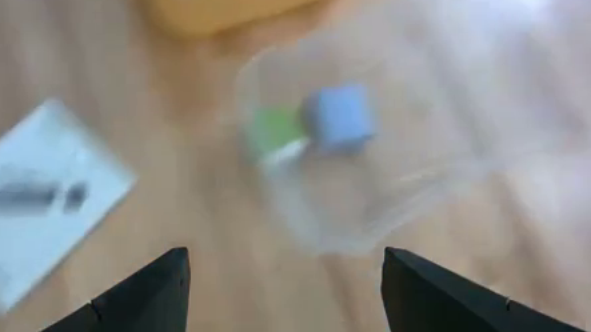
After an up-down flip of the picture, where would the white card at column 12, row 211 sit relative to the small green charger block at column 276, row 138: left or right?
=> left
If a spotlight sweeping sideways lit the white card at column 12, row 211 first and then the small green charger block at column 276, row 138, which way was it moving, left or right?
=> right
